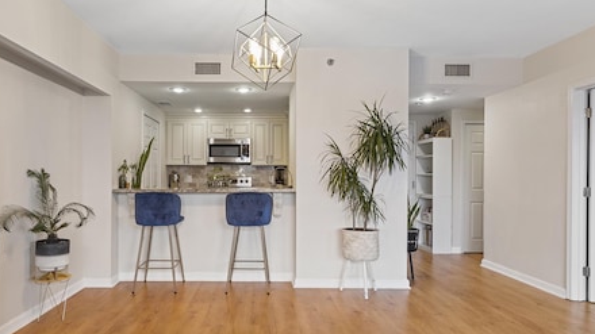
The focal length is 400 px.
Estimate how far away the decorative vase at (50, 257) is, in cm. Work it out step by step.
Opposite edges: (34, 254), (69, 254)
Actual span ≈ 27.8 cm
Span in pixels = 69 − 34 = 35 px
Depth = focal length × actual span / span in pixels = 400 × 27.8 / 35 = 317.7 cm
